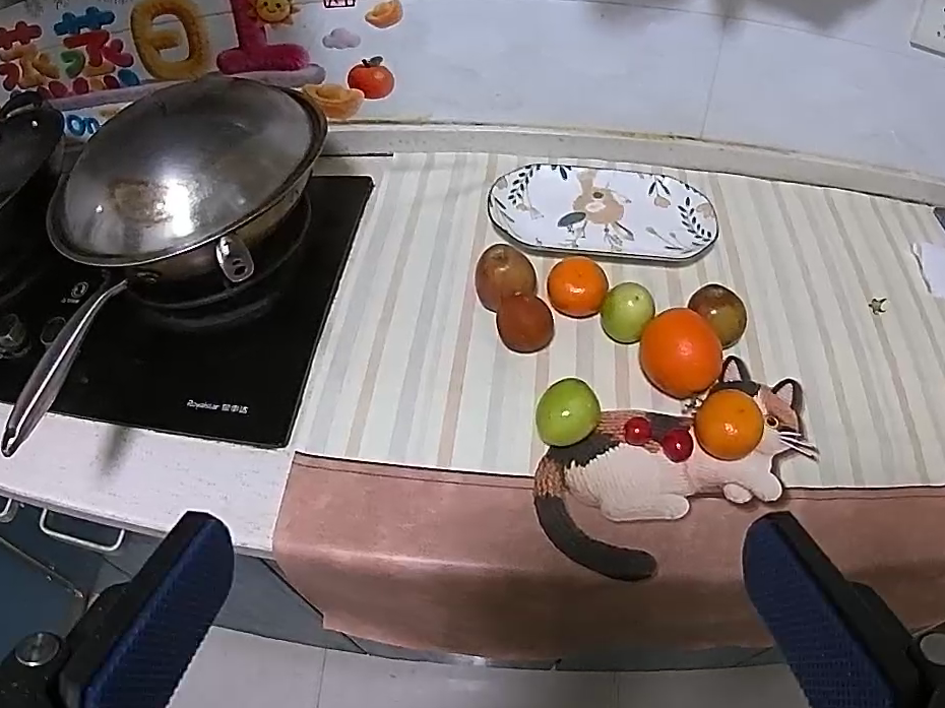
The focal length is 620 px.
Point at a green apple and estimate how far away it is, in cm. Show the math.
Pixel: (568, 412)
Edge pixels: (537, 427), (596, 397)
Apparent span = √((596 - 537)² + (427 - 397)²) = 66 px
Physical span ≈ 5.8 cm
Distance from the camera = focal length × physical span / apparent span = 620 × 5.8 / 66 = 54.5 cm
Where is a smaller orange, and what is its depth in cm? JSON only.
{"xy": [731, 425], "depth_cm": 51.7}
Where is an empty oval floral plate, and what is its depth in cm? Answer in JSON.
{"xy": [601, 209], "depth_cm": 75.1}
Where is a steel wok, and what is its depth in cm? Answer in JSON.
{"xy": [187, 184], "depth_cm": 52.0}
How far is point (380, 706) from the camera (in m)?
1.05
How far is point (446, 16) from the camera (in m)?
0.69
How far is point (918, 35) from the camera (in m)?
0.60
